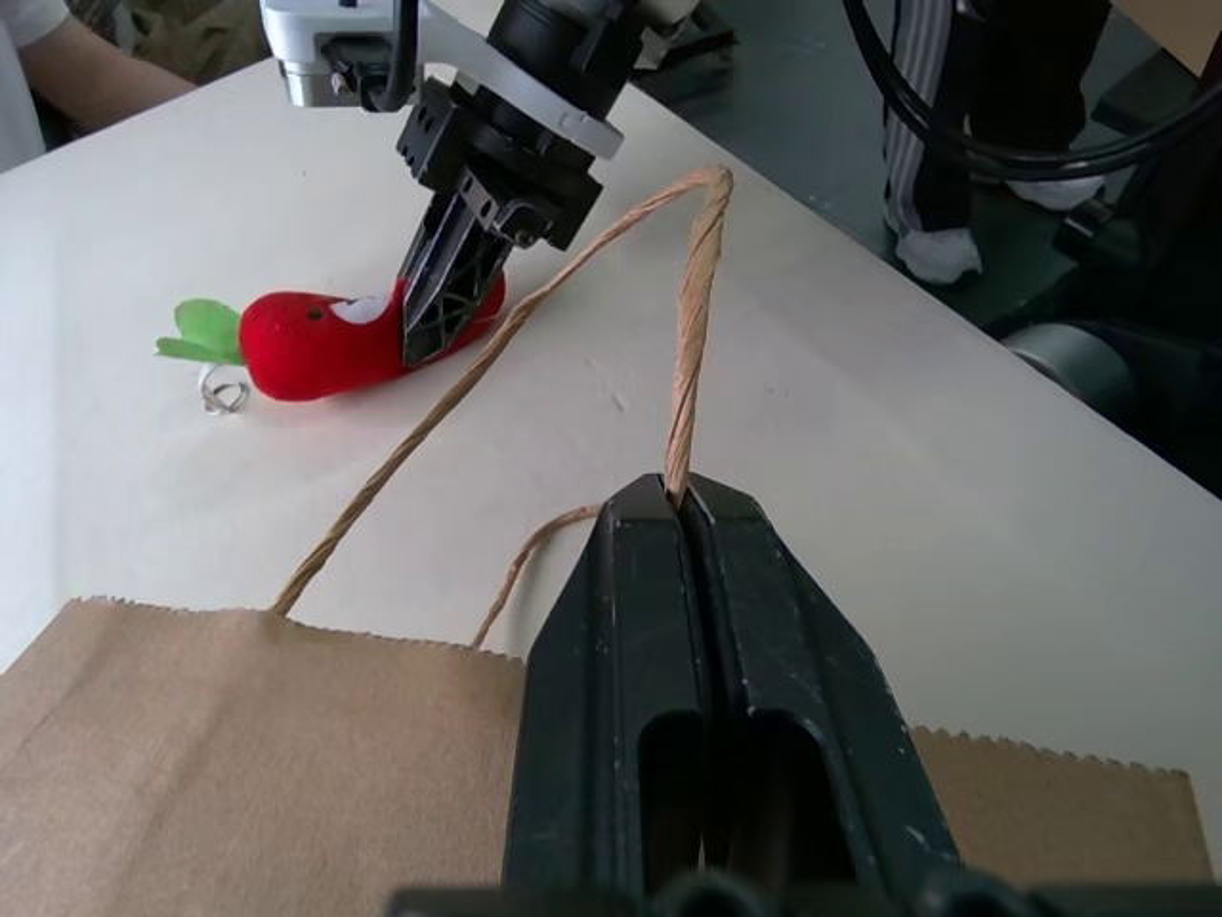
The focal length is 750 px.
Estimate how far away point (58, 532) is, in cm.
27.3
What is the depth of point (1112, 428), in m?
0.21
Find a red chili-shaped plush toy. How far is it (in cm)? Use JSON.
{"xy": [308, 344], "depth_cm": 27.0}
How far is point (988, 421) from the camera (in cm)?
22.5
